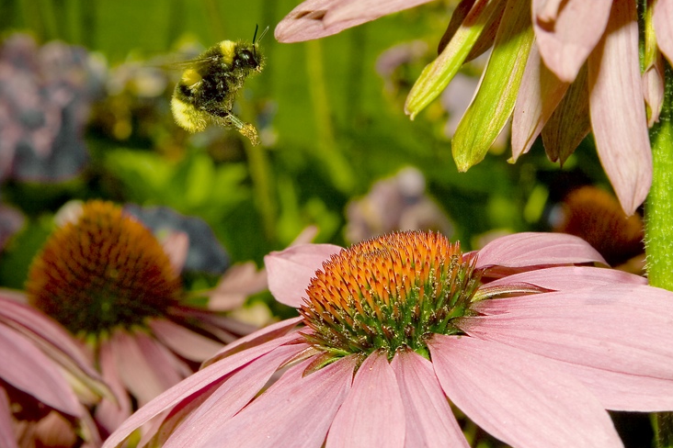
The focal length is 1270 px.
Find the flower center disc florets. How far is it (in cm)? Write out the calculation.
Location: (388, 294)
Edges: (307, 321), (473, 266)
Span in the image = sqrt((473 - 307)^2 + (321 - 266)^2) = 175 px
Physical span ≈ 3.2 cm
Depth = focal length * physical span / span in the image = 1270 * 3.2 / 175 = 23.2 cm
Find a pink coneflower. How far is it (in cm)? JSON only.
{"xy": [435, 355], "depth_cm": 21.2}
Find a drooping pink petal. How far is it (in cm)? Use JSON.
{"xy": [613, 338], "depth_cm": 19.6}
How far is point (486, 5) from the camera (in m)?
0.216
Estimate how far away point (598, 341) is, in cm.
19.7
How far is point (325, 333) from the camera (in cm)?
23.0
